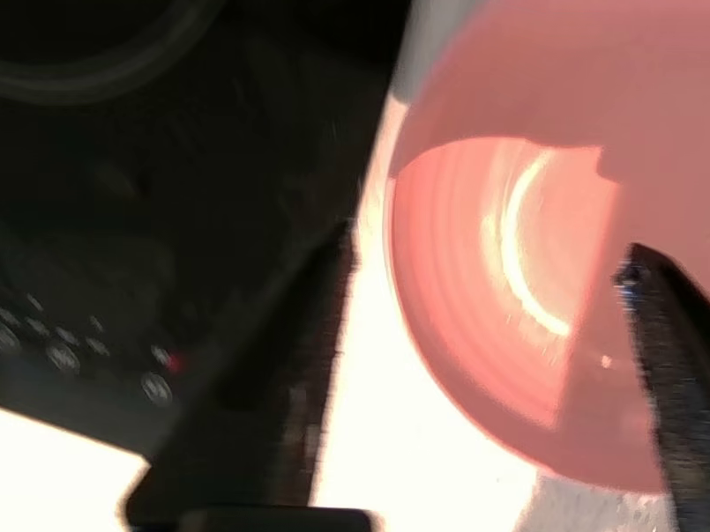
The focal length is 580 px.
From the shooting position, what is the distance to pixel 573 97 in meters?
0.202

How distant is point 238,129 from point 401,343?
0.377 feet

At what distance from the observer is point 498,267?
0.753ft

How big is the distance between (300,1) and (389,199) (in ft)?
0.258

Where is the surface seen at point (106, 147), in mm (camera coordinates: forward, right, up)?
(253, -101, 49)

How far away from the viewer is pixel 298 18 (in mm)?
216

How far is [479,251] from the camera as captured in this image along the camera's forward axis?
228mm

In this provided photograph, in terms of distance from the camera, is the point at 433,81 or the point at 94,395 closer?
the point at 433,81

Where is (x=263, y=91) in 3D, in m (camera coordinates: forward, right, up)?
(0.229, -0.034, 0.068)

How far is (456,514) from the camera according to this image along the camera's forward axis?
11.29 inches

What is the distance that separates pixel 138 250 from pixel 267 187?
0.070m

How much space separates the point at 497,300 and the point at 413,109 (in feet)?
0.275

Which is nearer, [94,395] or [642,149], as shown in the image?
[642,149]

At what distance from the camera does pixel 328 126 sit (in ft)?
0.743

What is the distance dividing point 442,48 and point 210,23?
88mm

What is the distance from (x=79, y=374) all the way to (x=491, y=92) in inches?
9.45

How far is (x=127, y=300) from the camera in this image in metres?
0.279

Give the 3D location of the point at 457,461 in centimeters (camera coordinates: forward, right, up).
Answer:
(27.6, 5.1, -9.6)

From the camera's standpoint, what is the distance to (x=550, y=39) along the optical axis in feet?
0.635

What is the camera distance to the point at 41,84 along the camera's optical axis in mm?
248
